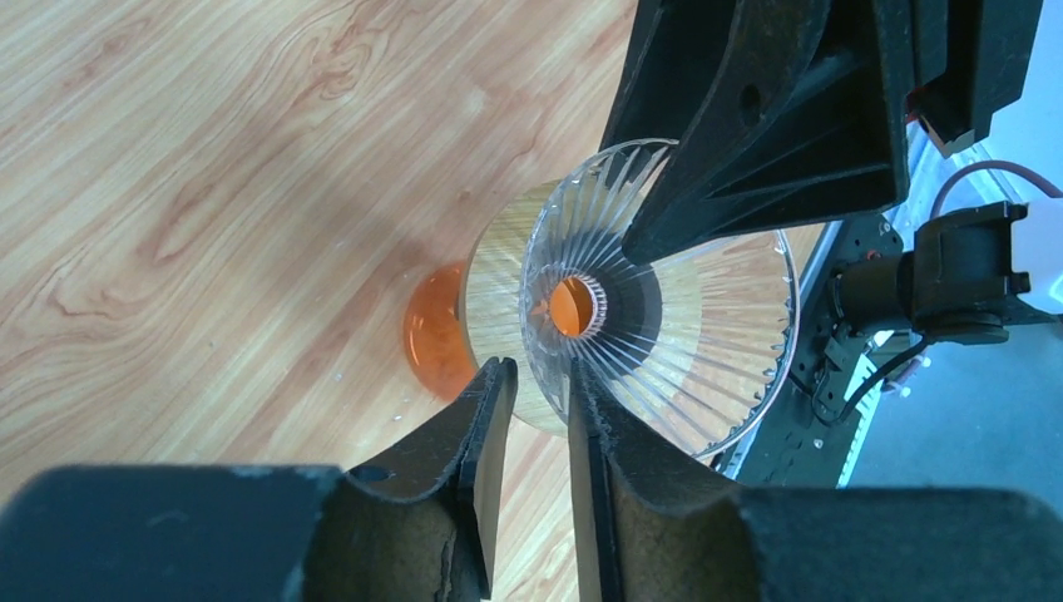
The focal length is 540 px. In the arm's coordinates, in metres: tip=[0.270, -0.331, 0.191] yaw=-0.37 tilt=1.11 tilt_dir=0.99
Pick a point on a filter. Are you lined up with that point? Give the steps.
Filter: pixel (677, 325)
Where the gripper would land if lowered straight down: (412, 385)
Gap right in the picture ≈ 0.064 m
Gap up in the picture ≈ 0.020 m
Picture right, in the arm's axes = (cos(yaw), sin(yaw)) = (cos(-0.37), sin(-0.37)) = (0.932, -0.362)
Picture up, in the arm's axes = (-sin(yaw), cos(yaw)) = (0.362, 0.932)
Move = gap right × picture right + gap up × picture up = 0.064 × (0.932, -0.362) + 0.020 × (0.362, 0.932) = (0.067, -0.005) m
New position = tip + move = (0.270, -0.331) + (0.067, -0.005) = (0.337, -0.336) m
Length of the move = √(0.067² + (-0.005)²) = 0.067 m
Lined up (within 0.02 m)? 0.067 ≥ 0.02, so no
